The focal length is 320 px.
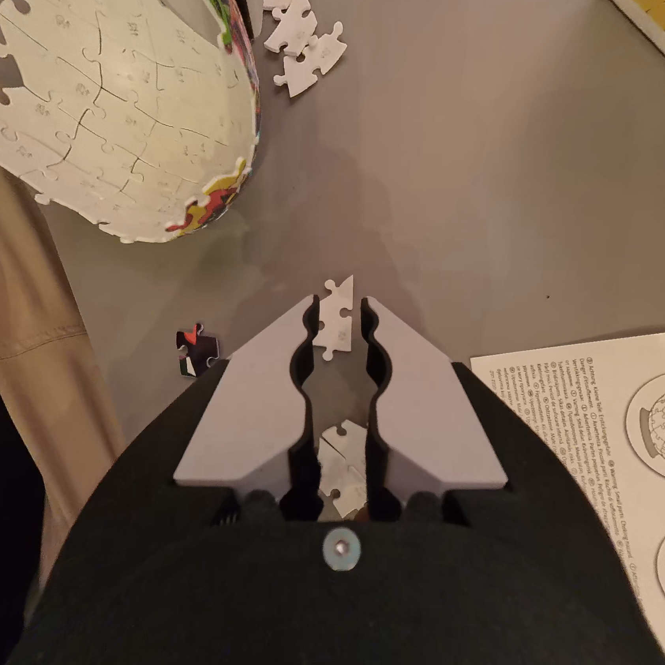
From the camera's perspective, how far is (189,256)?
19.7 centimetres

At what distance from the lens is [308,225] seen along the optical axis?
7.18 inches

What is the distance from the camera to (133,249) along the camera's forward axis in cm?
20.5

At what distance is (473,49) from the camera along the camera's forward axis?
0.544 feet

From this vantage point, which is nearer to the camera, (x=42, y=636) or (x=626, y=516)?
(x=42, y=636)

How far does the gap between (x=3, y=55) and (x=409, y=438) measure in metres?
0.23

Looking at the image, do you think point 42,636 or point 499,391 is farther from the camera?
point 499,391

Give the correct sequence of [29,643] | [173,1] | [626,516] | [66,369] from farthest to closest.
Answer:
[66,369] > [626,516] > [173,1] > [29,643]

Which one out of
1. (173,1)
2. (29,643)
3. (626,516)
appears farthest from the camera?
(626,516)

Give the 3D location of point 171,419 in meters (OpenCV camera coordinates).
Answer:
(-0.038, 0.021, 0.076)

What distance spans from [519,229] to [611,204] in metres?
0.04

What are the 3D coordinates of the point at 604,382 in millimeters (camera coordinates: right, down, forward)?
(131, 24, 149)

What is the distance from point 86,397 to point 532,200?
30.2cm

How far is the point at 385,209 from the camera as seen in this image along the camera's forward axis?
17.4cm

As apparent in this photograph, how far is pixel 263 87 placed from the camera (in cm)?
19.0

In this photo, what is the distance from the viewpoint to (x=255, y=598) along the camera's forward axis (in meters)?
0.04

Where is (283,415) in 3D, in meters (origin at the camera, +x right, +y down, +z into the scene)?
(-0.012, 0.020, 0.077)

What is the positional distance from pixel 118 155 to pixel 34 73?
4.3cm

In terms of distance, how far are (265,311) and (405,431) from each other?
131 mm

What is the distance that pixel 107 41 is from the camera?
152 millimetres

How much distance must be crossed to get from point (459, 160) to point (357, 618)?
0.624ft

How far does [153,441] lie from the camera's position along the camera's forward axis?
72mm

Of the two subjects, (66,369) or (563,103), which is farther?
(66,369)
